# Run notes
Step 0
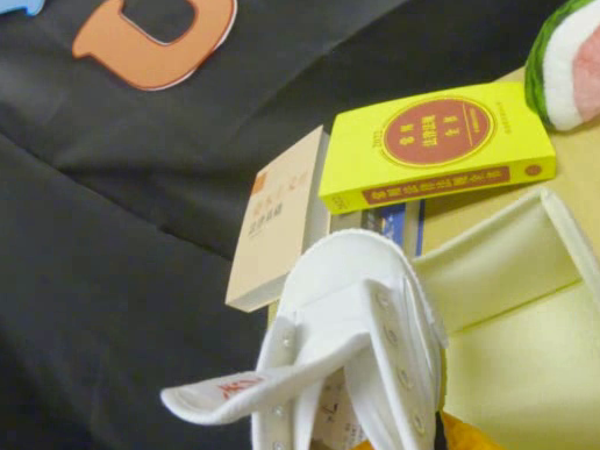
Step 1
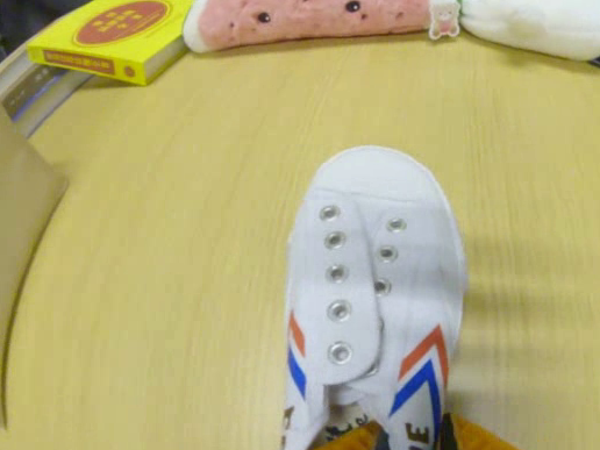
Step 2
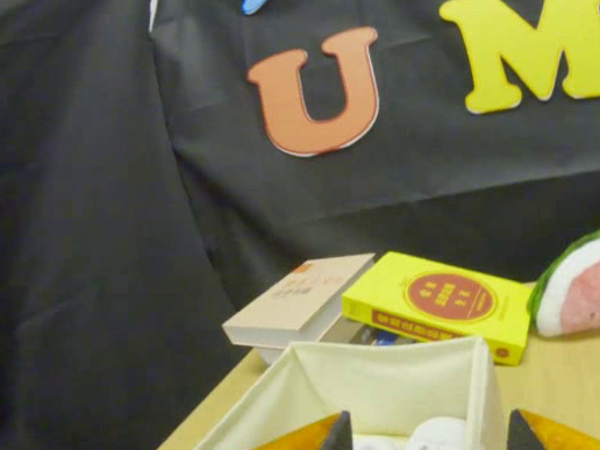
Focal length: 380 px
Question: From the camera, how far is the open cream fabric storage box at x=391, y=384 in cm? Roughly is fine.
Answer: 30

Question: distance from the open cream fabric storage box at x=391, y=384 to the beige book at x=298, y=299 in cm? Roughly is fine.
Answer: 30

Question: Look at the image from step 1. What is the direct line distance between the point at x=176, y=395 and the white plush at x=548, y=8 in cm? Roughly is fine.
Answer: 44

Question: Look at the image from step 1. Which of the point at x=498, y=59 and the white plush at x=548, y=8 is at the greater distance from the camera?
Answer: point at x=498, y=59

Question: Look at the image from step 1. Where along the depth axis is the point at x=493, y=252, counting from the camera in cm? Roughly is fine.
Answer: 19

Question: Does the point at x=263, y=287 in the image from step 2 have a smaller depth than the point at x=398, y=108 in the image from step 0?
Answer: No

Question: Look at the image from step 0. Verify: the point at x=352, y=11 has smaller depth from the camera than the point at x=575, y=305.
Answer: No

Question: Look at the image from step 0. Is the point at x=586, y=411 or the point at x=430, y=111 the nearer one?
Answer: point at x=586, y=411

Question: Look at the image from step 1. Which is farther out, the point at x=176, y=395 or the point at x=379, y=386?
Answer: point at x=176, y=395

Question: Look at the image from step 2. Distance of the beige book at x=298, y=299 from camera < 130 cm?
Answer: Yes

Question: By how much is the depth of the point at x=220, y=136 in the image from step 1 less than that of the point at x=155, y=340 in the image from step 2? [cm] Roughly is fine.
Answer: 59

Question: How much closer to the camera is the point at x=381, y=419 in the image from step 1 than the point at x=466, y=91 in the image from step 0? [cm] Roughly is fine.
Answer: 32

